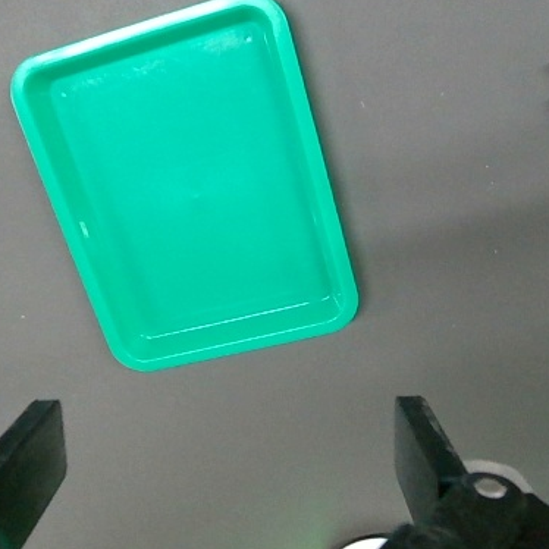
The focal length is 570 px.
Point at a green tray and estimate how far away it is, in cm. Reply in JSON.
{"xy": [169, 126], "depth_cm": 54.8}
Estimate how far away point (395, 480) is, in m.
0.651
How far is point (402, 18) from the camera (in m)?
0.504
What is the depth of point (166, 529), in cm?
69.9
